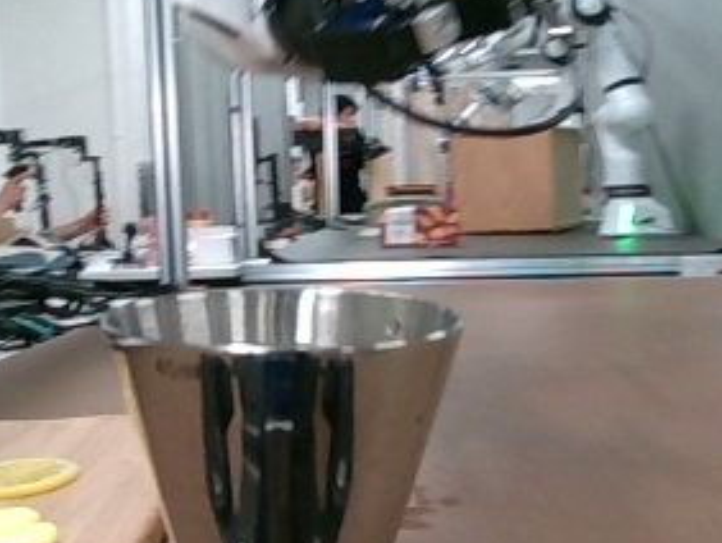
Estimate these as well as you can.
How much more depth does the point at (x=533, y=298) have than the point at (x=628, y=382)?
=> That's about 0.64m.
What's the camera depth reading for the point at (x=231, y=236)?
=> Looks like 2.49m.
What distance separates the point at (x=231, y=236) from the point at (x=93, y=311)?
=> Straight line: 1.06m.
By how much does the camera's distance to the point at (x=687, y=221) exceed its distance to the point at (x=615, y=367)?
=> 2.01m farther.
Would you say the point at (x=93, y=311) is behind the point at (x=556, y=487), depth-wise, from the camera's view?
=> Yes.
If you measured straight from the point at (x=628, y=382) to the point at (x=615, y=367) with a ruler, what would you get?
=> Just about 0.07m.
